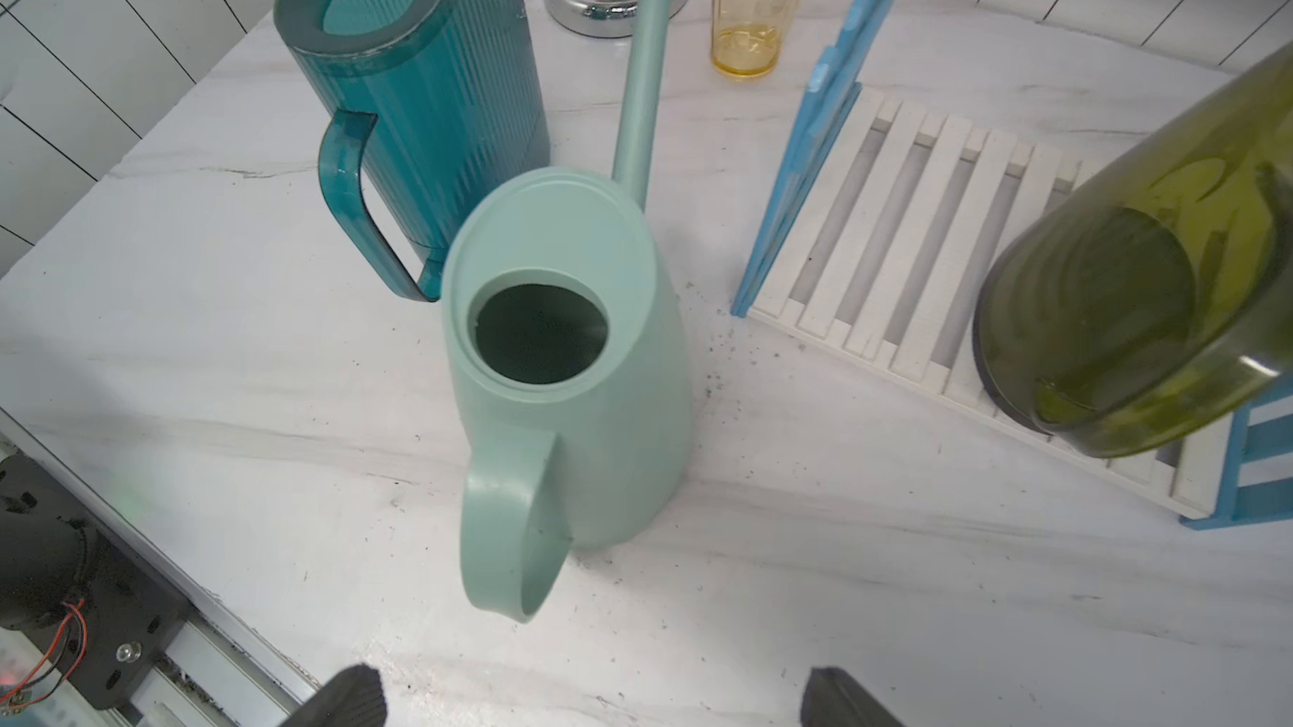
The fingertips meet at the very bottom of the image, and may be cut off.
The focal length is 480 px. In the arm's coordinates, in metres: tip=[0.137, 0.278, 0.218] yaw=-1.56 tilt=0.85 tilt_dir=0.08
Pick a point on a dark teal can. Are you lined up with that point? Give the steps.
Dark teal can: pixel (419, 63)
Spot straight below the gripper: (628, 647)
Error right in the picture ≈ -0.087 m
Error up in the picture ≈ 0.239 m
Picture right, in the arm's axes = (cos(yaw), sin(yaw)) = (cos(-1.56), sin(-1.56)) = (0.011, -1.000)
Picture up, in the arm's axes = (-sin(yaw), cos(yaw)) = (1.000, 0.011)
Move = error right * picture right + error up * picture up = -0.087 * (0.011, -1.000) + 0.239 * (1.000, 0.011) = (0.238, 0.090) m
Target = tip + move = (0.137, 0.278) + (0.238, 0.090) = (0.375, 0.368) m
Distance to move = sqrt(0.238^2 + 0.090^2) = 0.254 m
Lined up (within 0.02 m)? 0.254 >= 0.02, so no
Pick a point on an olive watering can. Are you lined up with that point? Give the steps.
Olive watering can: pixel (524, 262)
Spot straight below the gripper: (628, 647)
Error right in the picture ≈ -0.032 m
Error up in the picture ≈ 0.128 m
Picture right, in the arm's axes = (cos(yaw), sin(yaw)) = (cos(-1.56), sin(-1.56)) = (0.011, -1.000)
Picture up, in the arm's axes = (-sin(yaw), cos(yaw)) = (1.000, 0.011)
Move = error right * picture right + error up * picture up = -0.032 * (0.011, -1.000) + 0.128 * (1.000, 0.011) = (0.128, 0.033) m
Target = tip + move = (0.137, 0.278) + (0.128, 0.033) = (0.265, 0.311) m
Distance to move = sqrt(0.128^2 + 0.033^2) = 0.132 m
Lined up (within 0.02 m)? 0.132 >= 0.02, so no
